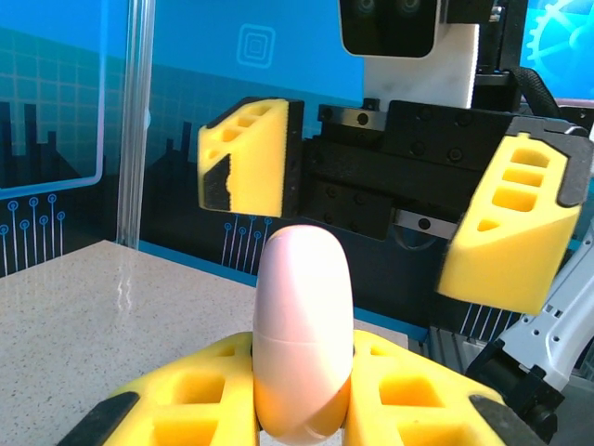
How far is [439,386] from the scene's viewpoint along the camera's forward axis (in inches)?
2.69

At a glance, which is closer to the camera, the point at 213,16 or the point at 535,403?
the point at 535,403

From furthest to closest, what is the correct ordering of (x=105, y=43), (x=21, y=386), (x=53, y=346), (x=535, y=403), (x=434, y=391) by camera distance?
1. (x=105, y=43)
2. (x=53, y=346)
3. (x=21, y=386)
4. (x=535, y=403)
5. (x=434, y=391)

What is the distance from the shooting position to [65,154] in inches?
26.95

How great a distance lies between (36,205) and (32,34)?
287mm

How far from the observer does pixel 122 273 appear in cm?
71.4

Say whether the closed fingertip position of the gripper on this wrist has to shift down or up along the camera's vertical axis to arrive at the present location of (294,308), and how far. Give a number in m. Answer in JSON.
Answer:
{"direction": "up", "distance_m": 0.019}

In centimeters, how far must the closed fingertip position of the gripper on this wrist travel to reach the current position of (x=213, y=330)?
54.1

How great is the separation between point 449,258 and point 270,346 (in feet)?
0.165

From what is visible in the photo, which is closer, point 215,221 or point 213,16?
point 213,16

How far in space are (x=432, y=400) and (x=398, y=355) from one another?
0.044 feet

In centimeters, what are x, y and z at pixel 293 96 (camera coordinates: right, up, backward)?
(-0.6, 25.2, -72.0)

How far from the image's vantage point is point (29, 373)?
44.3 cm

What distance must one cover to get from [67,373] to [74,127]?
0.463 metres

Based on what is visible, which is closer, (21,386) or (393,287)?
(21,386)

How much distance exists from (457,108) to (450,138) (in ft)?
0.041

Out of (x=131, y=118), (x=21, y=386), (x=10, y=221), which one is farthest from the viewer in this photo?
(x=131, y=118)

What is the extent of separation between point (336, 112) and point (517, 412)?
1.201ft

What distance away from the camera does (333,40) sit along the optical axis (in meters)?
0.676

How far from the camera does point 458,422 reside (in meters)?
0.061

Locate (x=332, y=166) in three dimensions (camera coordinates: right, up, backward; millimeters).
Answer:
(19, 29, -189)

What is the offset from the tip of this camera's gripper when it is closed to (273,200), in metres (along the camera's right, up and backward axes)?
(-0.012, 0.045, -0.079)

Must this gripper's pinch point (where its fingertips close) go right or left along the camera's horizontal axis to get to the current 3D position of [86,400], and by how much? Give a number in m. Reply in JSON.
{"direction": "left", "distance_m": 0.249}

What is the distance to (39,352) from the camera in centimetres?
47.6

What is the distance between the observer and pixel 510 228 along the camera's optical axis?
0.298 feet

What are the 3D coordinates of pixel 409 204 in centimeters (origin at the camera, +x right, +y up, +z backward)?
(5.7, 0.9, -18.1)

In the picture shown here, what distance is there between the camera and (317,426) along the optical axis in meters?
0.069
